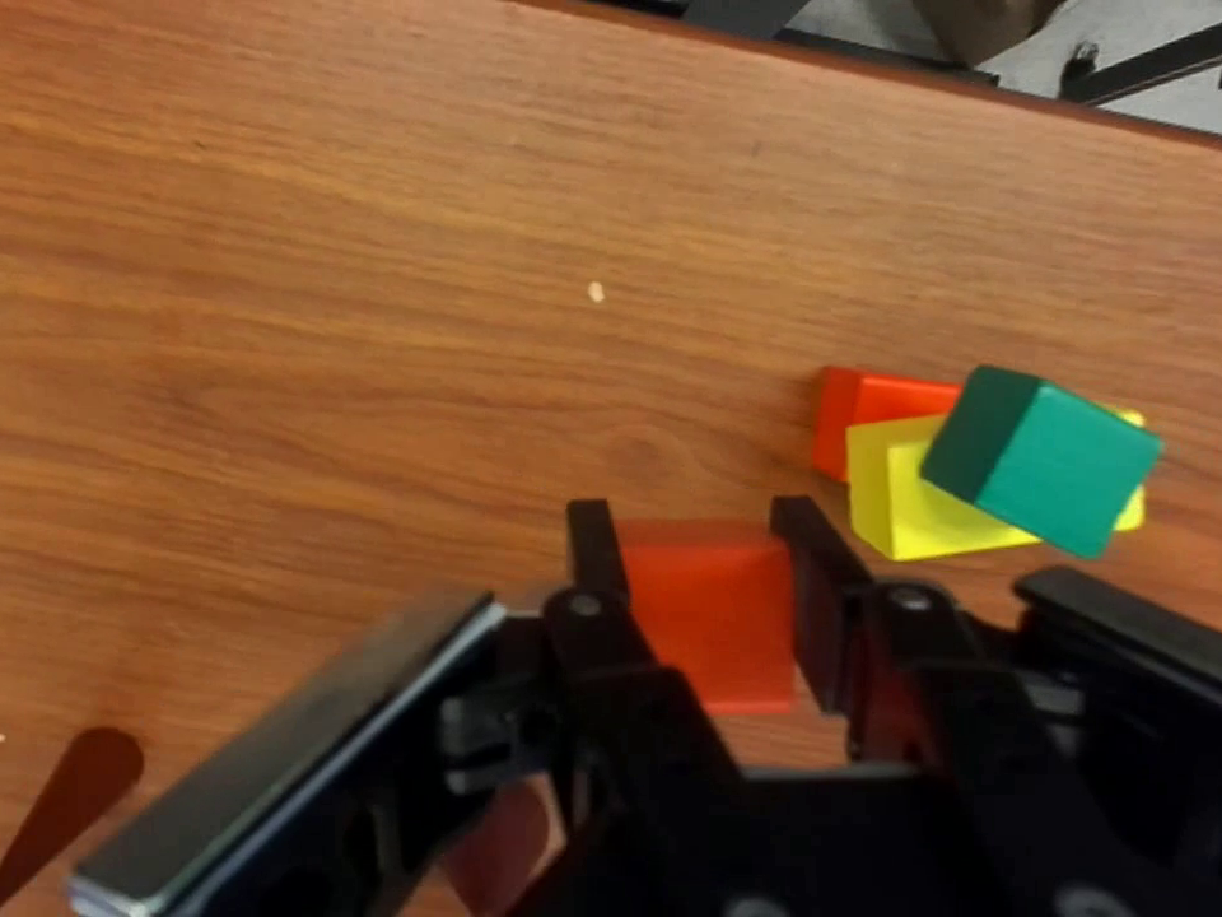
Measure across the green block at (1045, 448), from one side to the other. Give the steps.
True size ≈ 2.8 cm
Opposite edges: (1008, 524), (1073, 393)
Size in pixels = √((1073 − 1008)² + (524 − 393)²) = 146 px
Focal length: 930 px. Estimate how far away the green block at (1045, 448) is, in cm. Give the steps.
Distance = focal length × true size ÷ size in pixels = 930 × 2.8 ÷ 146 = 17.8 cm
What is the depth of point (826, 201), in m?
0.274
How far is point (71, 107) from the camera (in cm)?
26.7
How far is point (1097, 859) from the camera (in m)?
0.075
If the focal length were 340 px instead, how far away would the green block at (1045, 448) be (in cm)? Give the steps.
Distance = focal length × true size ÷ size in pixels = 340 × 2.8 ÷ 146 = 6.5 cm
